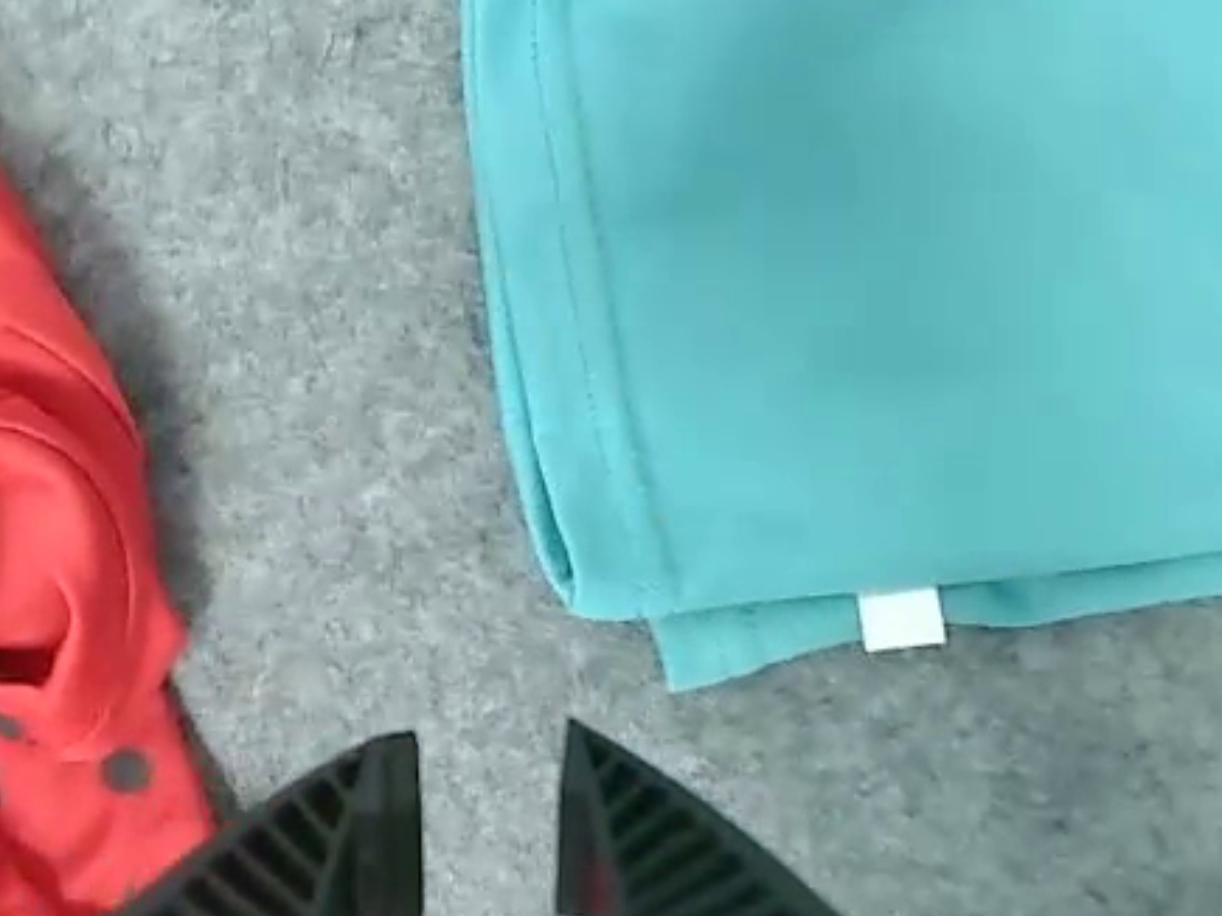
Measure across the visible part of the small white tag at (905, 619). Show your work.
True span ≈ 1.4 cm
Opposite edges: (861, 624), (942, 615)
Span in the image = √((942 - 861)² + (624 - 615)²) = 81 px
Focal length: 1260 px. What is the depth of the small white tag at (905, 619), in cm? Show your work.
Depth = focal length × true span / span in the image = 1260 × 1.4 / 81 = 21.8 cm
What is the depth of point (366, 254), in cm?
24.5
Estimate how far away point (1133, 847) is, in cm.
23.4
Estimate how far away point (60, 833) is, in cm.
23.9
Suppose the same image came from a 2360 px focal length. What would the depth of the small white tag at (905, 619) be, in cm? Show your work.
Depth = focal length × true span / span in the image = 2360 × 1.4 / 81 = 40.8 cm
